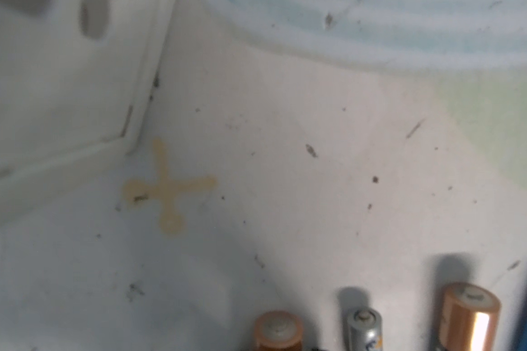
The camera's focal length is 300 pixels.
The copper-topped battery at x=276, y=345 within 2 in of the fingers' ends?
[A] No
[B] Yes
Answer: B
